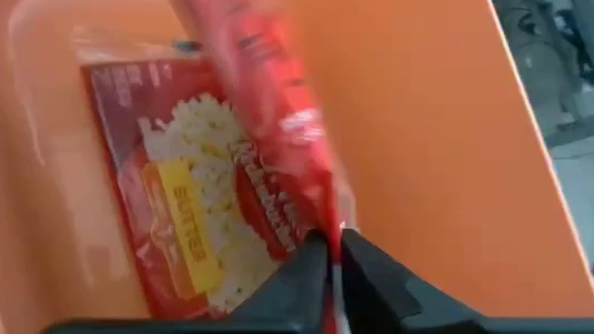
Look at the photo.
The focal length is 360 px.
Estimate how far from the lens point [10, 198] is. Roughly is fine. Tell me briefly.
Maybe 13cm.

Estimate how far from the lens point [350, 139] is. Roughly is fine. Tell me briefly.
Maybe 19cm.

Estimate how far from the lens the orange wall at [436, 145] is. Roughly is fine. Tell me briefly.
Maybe 17cm.

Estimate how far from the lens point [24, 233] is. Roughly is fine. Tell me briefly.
Maybe 13cm.

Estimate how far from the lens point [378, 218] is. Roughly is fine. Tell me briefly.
Maybe 19cm.

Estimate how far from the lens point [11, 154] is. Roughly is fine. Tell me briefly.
Maybe 14cm.

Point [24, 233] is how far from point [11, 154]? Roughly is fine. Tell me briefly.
About 3cm, straight-line.

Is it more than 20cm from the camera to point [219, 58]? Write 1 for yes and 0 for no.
0

